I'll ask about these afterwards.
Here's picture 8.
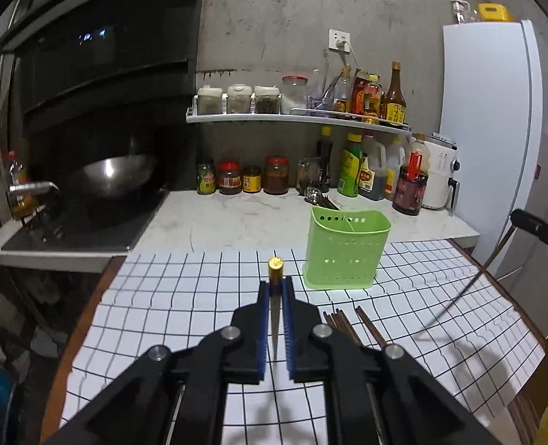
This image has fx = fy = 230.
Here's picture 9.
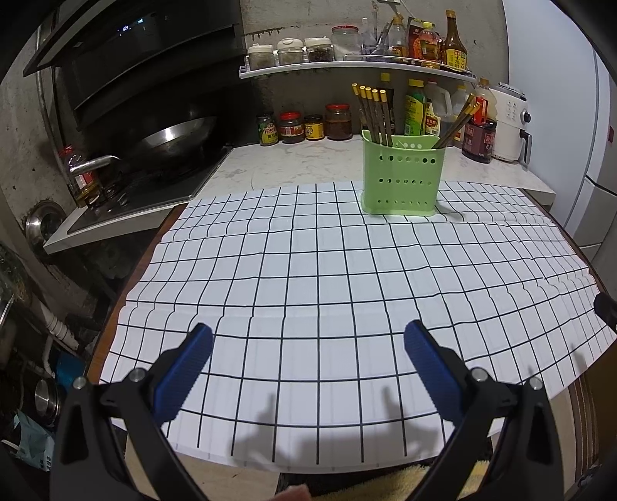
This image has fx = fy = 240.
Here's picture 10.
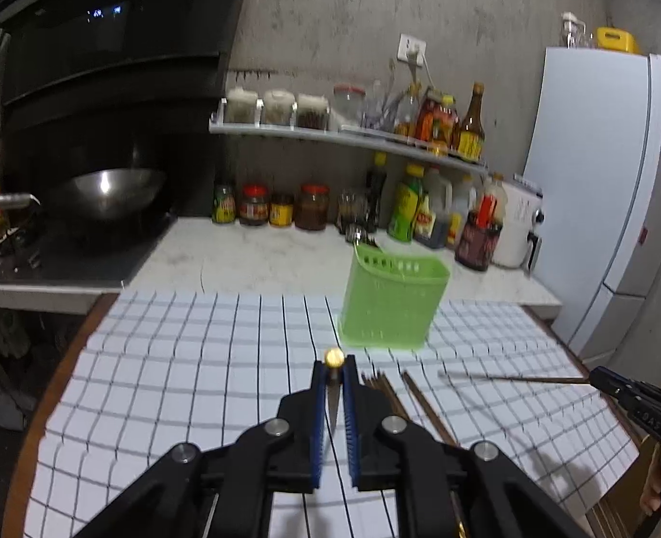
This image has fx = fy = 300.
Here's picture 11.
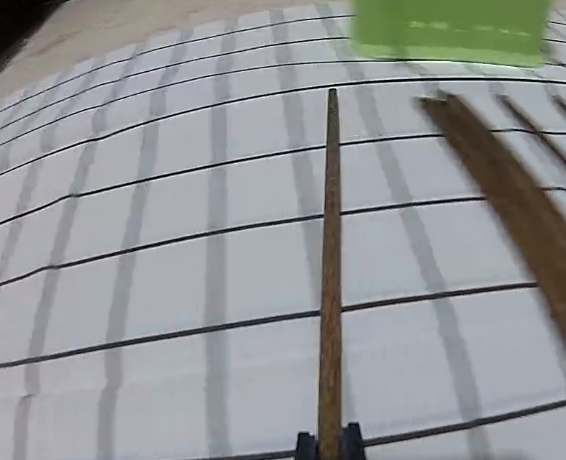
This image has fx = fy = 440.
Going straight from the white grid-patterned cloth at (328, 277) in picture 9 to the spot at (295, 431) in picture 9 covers 0.194 meters.
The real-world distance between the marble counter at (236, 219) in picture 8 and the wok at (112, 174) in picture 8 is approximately 0.520 meters.
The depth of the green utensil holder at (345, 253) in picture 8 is 0.380 meters.
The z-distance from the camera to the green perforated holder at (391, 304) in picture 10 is 0.410 meters.
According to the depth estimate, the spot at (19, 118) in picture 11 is 0.321 meters from the camera.
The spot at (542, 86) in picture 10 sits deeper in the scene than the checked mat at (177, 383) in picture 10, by 0.462 meters.
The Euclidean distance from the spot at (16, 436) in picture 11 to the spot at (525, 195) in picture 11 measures 0.230 meters.
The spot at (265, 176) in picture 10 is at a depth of 0.837 meters.
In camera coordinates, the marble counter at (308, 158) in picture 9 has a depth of 0.650 meters.
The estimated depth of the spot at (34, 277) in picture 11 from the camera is 0.187 meters.
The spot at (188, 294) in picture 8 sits 0.376 meters from the camera.
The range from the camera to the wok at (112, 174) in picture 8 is 0.694 meters.
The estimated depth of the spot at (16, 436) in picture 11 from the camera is 0.133 meters.
